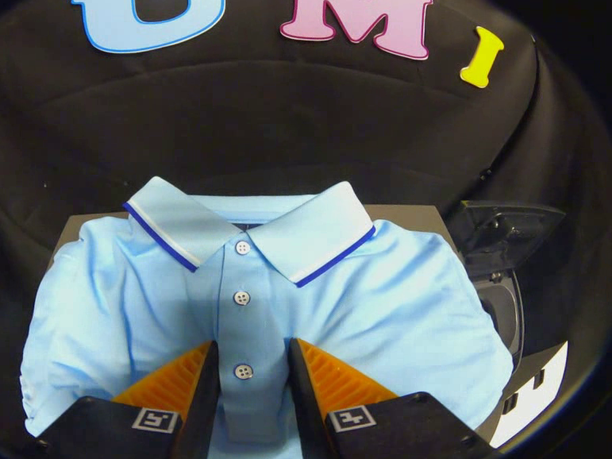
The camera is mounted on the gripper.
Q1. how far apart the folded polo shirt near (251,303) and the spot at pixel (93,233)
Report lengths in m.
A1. 0.140

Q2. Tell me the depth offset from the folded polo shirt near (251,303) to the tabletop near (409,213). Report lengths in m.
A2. 0.101

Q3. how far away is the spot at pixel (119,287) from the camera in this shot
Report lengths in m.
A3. 0.139

